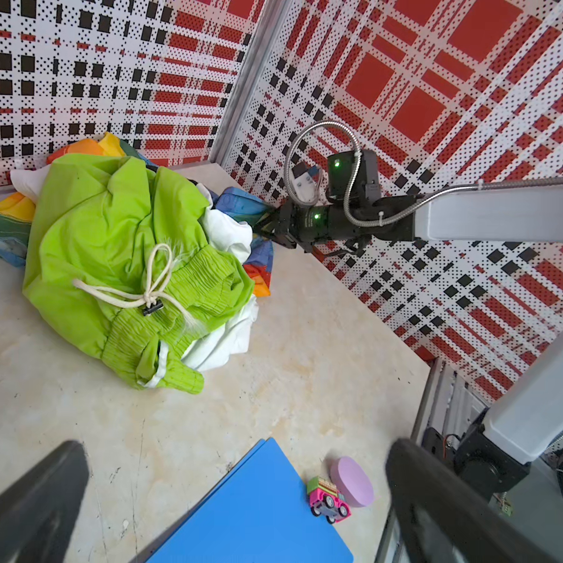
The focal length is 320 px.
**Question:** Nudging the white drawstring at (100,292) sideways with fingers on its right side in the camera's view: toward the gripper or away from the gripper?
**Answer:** away from the gripper

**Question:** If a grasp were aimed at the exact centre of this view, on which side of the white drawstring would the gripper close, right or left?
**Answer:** right

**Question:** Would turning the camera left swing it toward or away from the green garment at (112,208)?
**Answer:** toward

